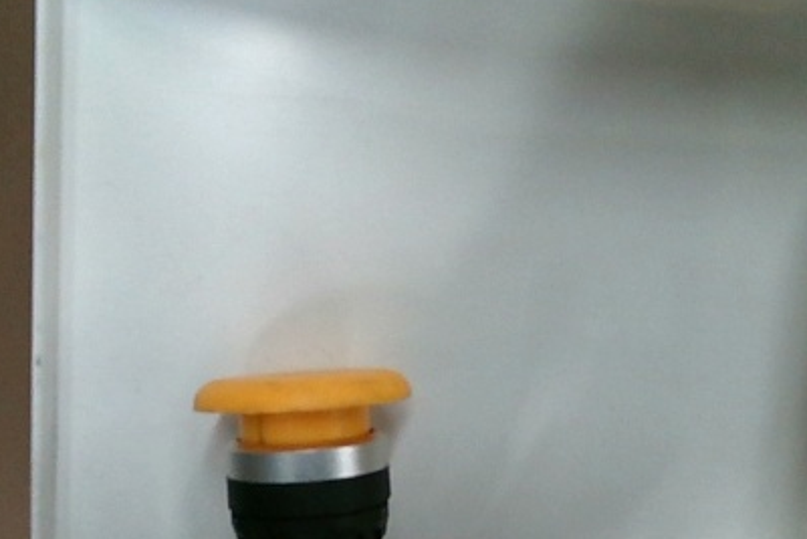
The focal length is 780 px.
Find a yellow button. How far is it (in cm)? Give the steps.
Location: (289, 410)
Opposite edges: (301, 371), (305, 446)
Span in pixels = √((305 − 301)² + (446 − 371)²) = 75 px
Real span ≈ 1.3 cm
Depth = focal length × real span / span in pixels = 780 × 1.3 / 75 = 13.5 cm
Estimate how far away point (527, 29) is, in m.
0.154
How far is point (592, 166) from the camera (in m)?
0.158
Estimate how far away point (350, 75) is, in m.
0.153
